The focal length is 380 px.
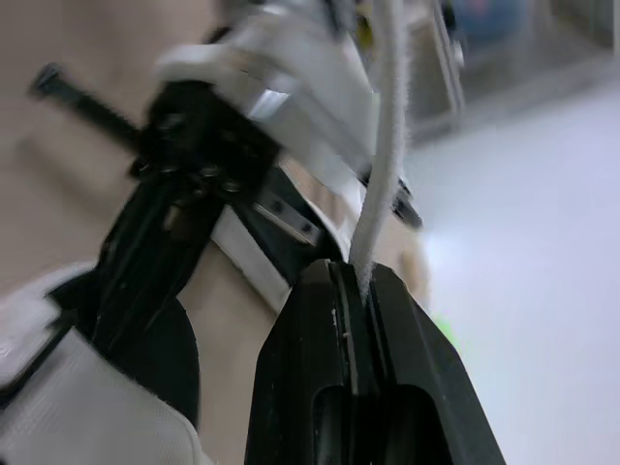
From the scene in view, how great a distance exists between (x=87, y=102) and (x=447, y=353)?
15.0 cm

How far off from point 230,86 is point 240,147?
0.74 inches

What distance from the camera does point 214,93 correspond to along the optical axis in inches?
4.79

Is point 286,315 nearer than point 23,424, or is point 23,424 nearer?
point 286,315

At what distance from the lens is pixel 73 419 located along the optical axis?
110 mm

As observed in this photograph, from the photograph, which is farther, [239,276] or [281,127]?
[239,276]

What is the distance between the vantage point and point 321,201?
358 mm

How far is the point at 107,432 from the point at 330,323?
0.100 meters

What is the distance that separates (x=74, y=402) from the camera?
112 millimetres

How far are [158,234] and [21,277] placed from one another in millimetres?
51

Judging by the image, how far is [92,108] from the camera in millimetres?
143

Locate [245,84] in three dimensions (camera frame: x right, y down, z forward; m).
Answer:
(-0.020, -0.045, 0.113)

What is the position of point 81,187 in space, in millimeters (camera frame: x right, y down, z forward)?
(-100, -21, 164)

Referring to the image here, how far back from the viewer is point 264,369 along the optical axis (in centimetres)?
6.4

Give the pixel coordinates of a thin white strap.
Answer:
[381,144]

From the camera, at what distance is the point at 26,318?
116 millimetres

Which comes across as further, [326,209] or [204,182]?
[326,209]

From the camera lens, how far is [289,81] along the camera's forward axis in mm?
106
